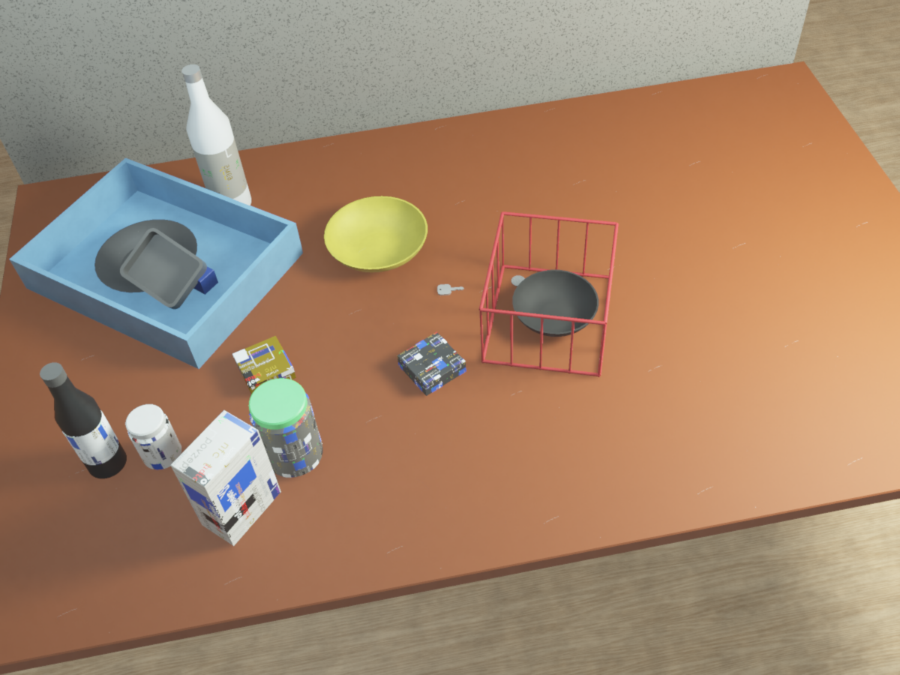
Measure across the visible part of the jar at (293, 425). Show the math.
True span ≈ 7.9 cm
Edge pixels: (260, 435), (314, 419)
Apparent span = √((314 − 260)² + (435 − 419)²) = 56 px
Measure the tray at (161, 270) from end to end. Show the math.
True span ≈ 10.1 cm
Edge pixels: (146, 293), (179, 244)
Apparent span = √((179 − 146)² + (293 − 244)²) = 59 px
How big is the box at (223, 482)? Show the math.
True span ≈ 14.0 cm
Edge pixels: (195, 512), (262, 443)
Apparent span = √((262 − 195)² + (512 − 443)²) = 96 px
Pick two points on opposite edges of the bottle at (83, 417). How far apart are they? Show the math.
True span ≈ 6.0 cm
Edge pixels: (62, 431), (99, 407)
Apparent span = √((99 − 62)² + (431 − 407)²) = 44 px
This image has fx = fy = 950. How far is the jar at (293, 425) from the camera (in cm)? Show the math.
Depth = focal length × true span ÷ apparent span = 950 × 7.9 ÷ 56 = 134.0 cm
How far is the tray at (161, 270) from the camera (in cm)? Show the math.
Depth = focal length × true span ÷ apparent span = 950 × 10.1 ÷ 59 = 162.6 cm
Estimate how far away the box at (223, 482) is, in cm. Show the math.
Depth = focal length × true span ÷ apparent span = 950 × 14.0 ÷ 96 = 138.5 cm
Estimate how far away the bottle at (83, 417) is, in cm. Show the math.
Depth = focal length × true span ÷ apparent span = 950 × 6.0 ÷ 44 = 129.5 cm
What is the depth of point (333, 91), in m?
1.936
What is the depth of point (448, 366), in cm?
151.8
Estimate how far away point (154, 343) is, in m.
1.598
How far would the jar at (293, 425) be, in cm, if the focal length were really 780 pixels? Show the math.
Depth = focal length × true span ÷ apparent span = 780 × 7.9 ÷ 56 = 110.0 cm
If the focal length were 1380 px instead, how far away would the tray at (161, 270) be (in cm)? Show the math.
Depth = focal length × true span ÷ apparent span = 1380 × 10.1 ÷ 59 = 236.2 cm
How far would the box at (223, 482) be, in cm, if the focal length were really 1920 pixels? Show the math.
Depth = focal length × true span ÷ apparent span = 1920 × 14.0 ÷ 96 = 280.0 cm
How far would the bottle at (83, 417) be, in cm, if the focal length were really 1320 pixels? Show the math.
Depth = focal length × true span ÷ apparent span = 1320 × 6.0 ÷ 44 = 180.0 cm
